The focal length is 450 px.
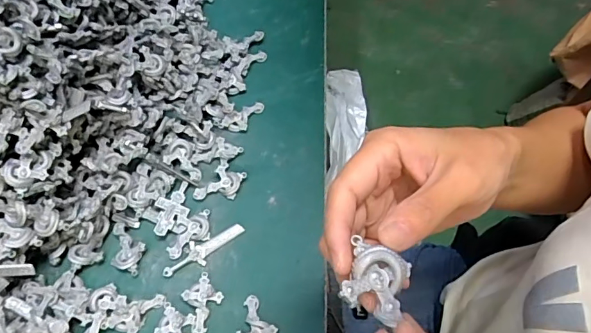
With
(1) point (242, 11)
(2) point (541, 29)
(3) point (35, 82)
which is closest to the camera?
(3) point (35, 82)

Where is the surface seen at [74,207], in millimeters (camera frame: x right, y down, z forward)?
(-196, 37, 406)

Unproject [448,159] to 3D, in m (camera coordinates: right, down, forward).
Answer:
(0.074, -0.003, 0.215)

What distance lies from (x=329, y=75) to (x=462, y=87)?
1.949 feet

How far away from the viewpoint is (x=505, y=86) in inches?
56.95

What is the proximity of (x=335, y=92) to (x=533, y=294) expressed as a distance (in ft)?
2.48

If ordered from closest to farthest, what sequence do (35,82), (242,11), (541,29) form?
(35,82), (242,11), (541,29)

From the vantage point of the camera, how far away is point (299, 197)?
0.43m

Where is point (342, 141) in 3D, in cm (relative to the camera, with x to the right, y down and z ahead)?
(9.7, -5.1, 90.9)

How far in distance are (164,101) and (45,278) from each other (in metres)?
0.20

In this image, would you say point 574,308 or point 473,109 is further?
point 473,109

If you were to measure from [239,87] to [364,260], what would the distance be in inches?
13.31

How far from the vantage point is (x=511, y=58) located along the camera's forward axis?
59.30 inches

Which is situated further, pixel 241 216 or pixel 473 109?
pixel 473 109

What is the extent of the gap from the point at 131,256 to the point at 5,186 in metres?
0.11

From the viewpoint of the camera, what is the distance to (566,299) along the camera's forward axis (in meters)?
0.23

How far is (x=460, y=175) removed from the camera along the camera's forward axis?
0.21 meters

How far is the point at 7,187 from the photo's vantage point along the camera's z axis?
36.8cm

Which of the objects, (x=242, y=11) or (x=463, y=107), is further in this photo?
(x=463, y=107)

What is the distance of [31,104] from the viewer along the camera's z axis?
1.216ft

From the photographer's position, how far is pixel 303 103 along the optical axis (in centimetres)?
48.6

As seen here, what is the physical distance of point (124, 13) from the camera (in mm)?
488

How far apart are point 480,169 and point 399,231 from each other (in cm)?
5.5
